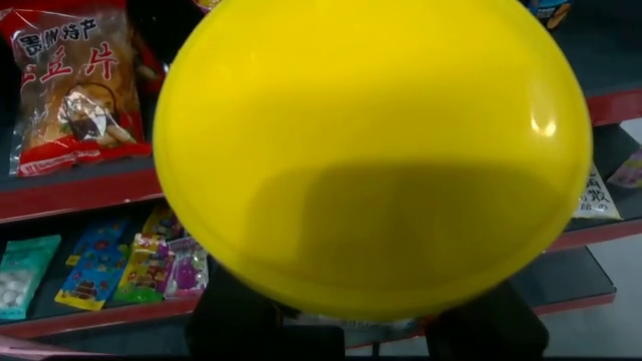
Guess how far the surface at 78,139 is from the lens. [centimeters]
About 40.3 cm from the camera.

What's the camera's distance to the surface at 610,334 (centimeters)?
That's 103.8 cm.

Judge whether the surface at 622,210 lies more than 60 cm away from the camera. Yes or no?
Yes

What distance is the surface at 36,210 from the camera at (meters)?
The surface at 36,210 sits about 0.414 m away.

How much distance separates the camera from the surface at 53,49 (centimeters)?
Its depth is about 42.2 cm.

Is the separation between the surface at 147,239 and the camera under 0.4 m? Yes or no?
No

